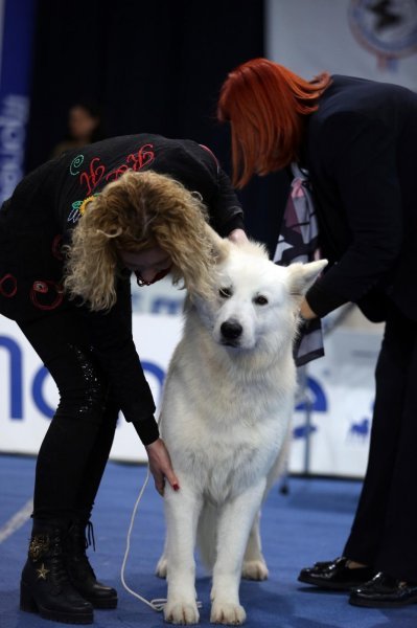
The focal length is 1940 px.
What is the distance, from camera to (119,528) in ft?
27.0

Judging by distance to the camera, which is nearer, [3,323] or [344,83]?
[344,83]

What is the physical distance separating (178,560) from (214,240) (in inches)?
38.7

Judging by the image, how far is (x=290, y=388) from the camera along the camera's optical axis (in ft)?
20.1

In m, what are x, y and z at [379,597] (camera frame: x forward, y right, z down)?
(6.24, 0.55, 0.91)

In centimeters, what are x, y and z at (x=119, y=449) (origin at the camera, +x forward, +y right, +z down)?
(1170, -54, 82)

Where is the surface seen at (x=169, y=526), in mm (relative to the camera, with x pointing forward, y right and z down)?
(5723, -114, 628)

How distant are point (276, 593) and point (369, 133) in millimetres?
1611

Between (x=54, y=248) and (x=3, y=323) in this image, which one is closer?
(x=54, y=248)

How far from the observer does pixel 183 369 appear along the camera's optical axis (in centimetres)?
604

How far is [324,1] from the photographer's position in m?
14.6

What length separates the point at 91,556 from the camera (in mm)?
7066

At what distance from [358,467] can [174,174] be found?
663cm

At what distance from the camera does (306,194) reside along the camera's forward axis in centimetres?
659

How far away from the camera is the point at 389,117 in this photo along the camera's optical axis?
5.93 m

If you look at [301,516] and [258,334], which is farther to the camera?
[301,516]

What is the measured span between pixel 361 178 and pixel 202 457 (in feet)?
3.16

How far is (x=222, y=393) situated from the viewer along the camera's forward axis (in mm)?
5898

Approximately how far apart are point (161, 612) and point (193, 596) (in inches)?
6.2

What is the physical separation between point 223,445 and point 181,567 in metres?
0.40

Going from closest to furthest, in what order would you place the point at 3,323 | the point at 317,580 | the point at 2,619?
the point at 2,619 → the point at 317,580 → the point at 3,323

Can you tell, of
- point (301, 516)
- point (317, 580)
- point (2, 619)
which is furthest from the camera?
point (301, 516)

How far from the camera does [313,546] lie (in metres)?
8.12
